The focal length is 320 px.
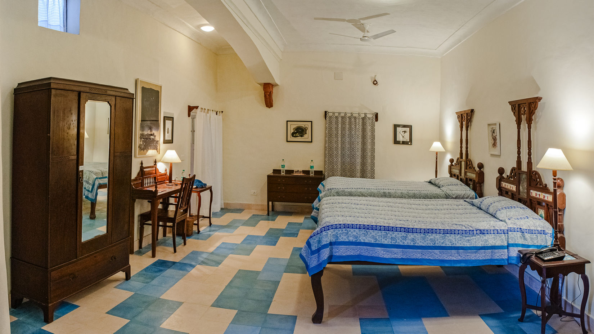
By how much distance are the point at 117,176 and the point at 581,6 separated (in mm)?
4597

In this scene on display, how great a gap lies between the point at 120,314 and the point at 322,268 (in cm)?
179

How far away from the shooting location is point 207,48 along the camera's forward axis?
6.17 metres

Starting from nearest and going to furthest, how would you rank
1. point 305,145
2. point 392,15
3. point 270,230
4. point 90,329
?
point 90,329 → point 392,15 → point 270,230 → point 305,145

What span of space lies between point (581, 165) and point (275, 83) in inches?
189

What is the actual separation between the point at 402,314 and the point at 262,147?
14.8ft

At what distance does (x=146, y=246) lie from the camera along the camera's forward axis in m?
4.51

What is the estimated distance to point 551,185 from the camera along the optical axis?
3.14m

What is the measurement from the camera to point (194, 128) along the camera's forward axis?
580 cm

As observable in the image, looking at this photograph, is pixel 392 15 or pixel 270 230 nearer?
pixel 392 15

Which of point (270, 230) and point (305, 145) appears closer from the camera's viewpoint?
point (270, 230)

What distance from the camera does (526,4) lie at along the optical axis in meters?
3.62

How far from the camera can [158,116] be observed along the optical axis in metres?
4.69

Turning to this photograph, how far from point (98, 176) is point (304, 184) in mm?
3750

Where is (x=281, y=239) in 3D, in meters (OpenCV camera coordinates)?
(-0.23, 1.10, 4.83)

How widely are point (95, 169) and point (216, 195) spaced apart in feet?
11.1

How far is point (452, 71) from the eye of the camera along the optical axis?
5.64 metres

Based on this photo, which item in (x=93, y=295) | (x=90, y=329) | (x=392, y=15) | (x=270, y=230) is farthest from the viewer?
(x=270, y=230)

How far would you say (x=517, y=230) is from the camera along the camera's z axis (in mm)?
2861

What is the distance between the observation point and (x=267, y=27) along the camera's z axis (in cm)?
501

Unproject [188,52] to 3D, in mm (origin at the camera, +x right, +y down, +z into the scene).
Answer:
(-1853, -1961, 5496)

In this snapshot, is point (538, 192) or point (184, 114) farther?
point (184, 114)

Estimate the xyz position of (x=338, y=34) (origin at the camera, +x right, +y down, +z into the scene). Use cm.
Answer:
(69, -221, 536)
